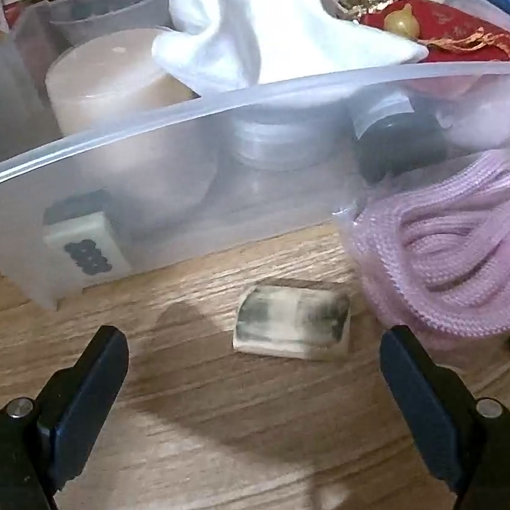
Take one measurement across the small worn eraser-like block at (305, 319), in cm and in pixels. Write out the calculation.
Actual span ≈ 3.9 cm
Edge pixels: (236, 314), (350, 323)
Apparent span = √((350 - 236)² + (323 - 314)²) = 114 px
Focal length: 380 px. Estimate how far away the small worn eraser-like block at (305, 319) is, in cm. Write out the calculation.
Distance from the camera = focal length · actual span / apparent span = 380 · 3.9 / 114 = 13.0 cm
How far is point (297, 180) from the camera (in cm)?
12.7
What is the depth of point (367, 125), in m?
0.114
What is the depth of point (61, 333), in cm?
13.5
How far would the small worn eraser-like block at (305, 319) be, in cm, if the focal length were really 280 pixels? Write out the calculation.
Distance from the camera = focal length · actual span / apparent span = 280 · 3.9 / 114 = 9.6 cm
